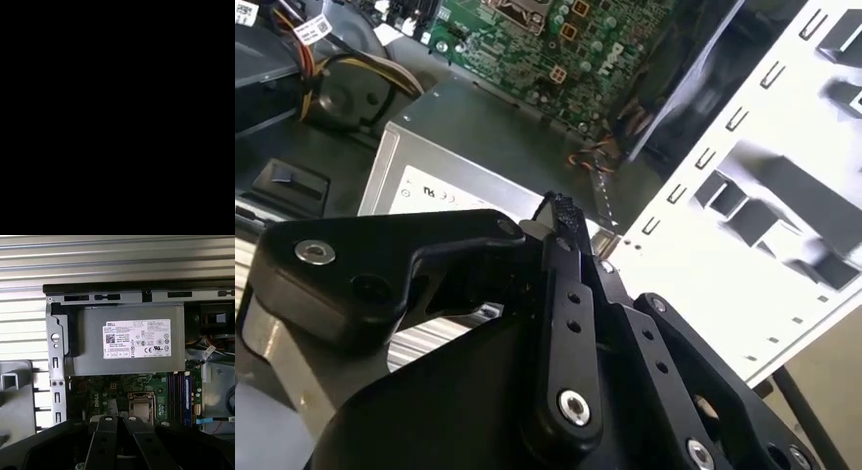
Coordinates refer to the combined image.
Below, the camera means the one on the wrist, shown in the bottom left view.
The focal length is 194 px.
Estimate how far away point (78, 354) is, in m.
0.22
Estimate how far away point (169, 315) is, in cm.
22.1
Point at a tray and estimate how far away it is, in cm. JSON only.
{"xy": [21, 426], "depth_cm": 38.0}
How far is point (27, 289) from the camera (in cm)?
36.9
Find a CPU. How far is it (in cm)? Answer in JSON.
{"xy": [141, 407], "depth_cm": 36.7}
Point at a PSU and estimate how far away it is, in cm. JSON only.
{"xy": [126, 340], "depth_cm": 22.2}
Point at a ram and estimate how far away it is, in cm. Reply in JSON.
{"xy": [188, 401], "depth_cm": 34.5}
